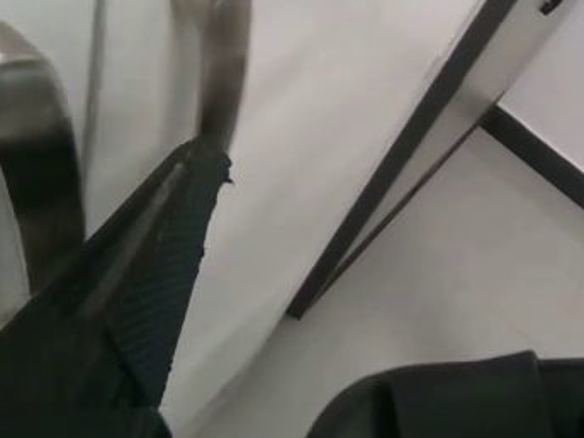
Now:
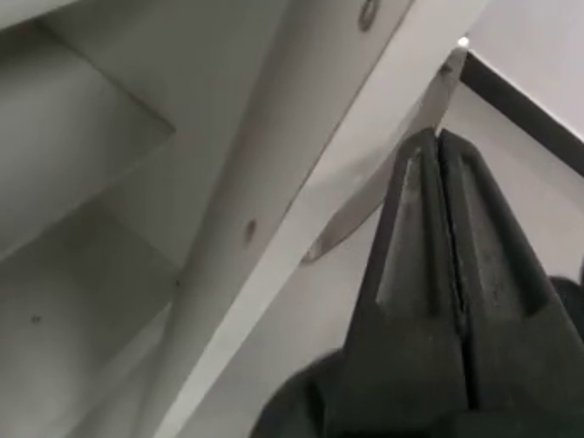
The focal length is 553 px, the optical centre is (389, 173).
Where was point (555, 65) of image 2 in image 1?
out of view
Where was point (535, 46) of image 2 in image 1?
[583, 115]
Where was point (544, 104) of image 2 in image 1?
out of view
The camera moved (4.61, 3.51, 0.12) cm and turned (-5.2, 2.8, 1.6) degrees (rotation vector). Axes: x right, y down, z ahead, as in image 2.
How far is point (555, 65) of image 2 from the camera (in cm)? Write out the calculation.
Match in image 1: out of view, so can't triangulate
Depth ≈ 135.9 cm
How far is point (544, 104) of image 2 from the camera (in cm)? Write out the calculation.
Match in image 1: out of view, so can't triangulate
Depth ≈ 142.3 cm
